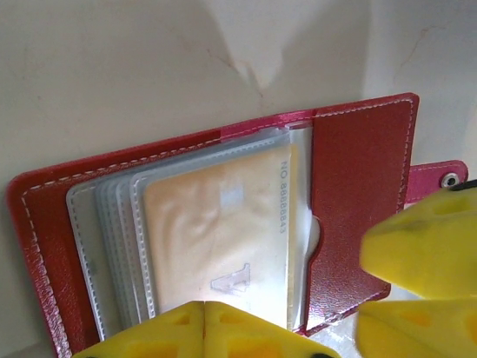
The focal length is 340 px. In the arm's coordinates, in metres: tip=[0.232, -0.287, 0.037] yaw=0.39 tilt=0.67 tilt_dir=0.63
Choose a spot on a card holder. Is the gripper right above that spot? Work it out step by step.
Card holder: pixel (361, 138)
Where the gripper would land: (186, 303)
Offset right in the picture ≈ 0.092 m
Offset up in the picture ≈ 0.039 m
Picture right, in the arm's axes = (cos(yaw), sin(yaw)) = (cos(0.39), sin(0.39)) = (0.925, 0.380)
Picture up, in the arm's axes = (-sin(yaw), cos(yaw)) = (-0.380, 0.925)
Move = offset right × picture right + offset up × picture up = 0.092 × (0.925, 0.380) + 0.039 × (-0.380, 0.925) = (0.070, 0.071) m
Target = tip + move = (0.232, -0.287) + (0.070, 0.071) = (0.302, -0.216) m
Distance to move = √(0.070² + 0.071²) = 0.100 m
Lined up (within 0.02 m)? 0.100 ≥ 0.02, so no
